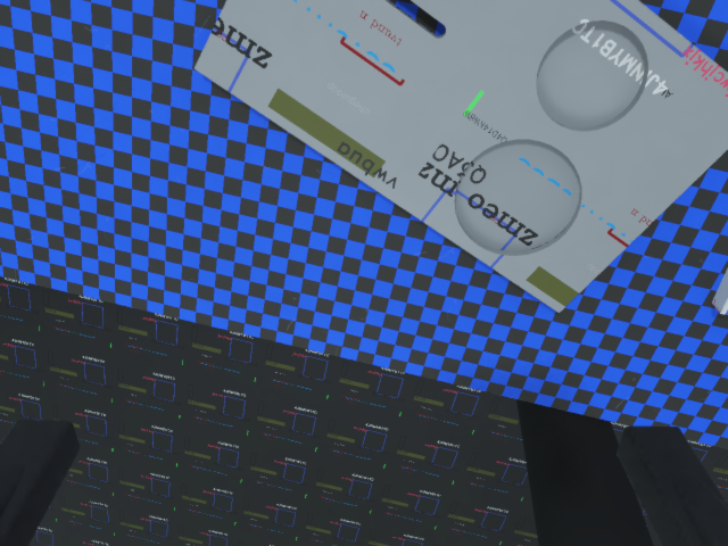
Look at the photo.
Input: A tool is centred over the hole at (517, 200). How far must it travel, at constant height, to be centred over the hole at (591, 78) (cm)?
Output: 5.6
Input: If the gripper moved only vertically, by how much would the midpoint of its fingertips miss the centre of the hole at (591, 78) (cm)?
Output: 8.3
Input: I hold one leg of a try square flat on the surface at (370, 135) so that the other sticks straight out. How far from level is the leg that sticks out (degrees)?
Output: 90
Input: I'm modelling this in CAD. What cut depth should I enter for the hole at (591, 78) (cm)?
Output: 0.5
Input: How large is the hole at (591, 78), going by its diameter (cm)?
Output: 4.2
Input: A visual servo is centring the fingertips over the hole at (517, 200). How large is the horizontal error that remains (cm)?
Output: 5.1
